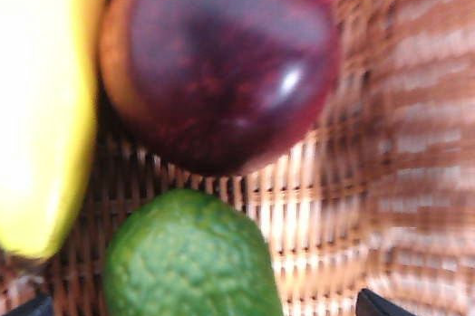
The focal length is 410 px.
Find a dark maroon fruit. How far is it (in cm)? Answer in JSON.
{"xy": [218, 68], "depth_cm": 9.5}
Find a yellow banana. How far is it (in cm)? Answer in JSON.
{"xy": [18, 113], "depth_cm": 11.1}
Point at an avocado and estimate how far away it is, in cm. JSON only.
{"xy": [194, 304], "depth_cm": 10.3}
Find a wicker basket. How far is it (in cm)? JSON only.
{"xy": [417, 167], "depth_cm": 14.1}
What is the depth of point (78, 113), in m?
0.12
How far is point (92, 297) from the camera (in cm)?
16.2
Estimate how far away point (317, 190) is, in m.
0.16
